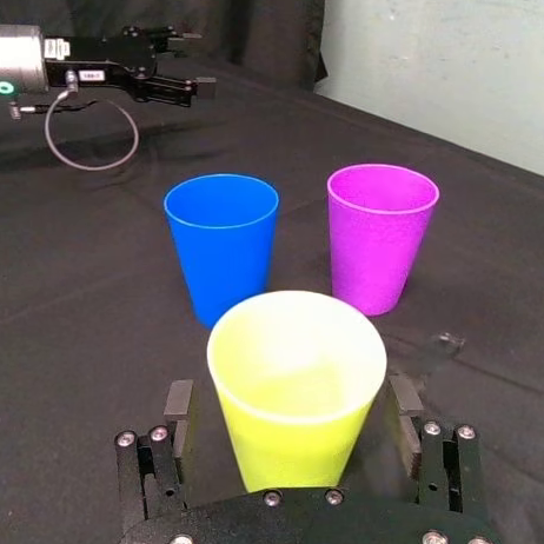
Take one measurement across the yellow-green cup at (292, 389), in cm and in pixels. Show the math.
Real size ≈ 5.8 cm
Edges: (217, 395), (383, 382)
Size in the image = sqrt((383 - 217)^2 + (395 - 382)^2) = 167 px
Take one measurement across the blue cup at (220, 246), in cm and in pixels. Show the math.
Real size ≈ 5.6 cm
Edges: (179, 259), (275, 231)
Size in the image = sqrt((275 - 179)^2 + (259 - 231)^2) = 100 px
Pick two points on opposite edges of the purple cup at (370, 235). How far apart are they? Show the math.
Real size ≈ 5.7 cm
Edges: (328, 219), (417, 253)
Size in the image = sqrt((417 - 328)^2 + (253 - 219)^2) = 95 px
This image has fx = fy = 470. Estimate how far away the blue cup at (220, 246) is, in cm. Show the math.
Distance from the camera = focal length * real size / size in the image = 470 * 5.6 / 100 = 26.3 cm
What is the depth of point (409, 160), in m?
0.497
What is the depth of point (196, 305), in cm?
28.9
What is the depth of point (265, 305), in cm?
18.7
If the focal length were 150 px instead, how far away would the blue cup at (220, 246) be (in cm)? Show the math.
Distance from the camera = focal length * real size / size in the image = 150 * 5.6 / 100 = 8.4 cm
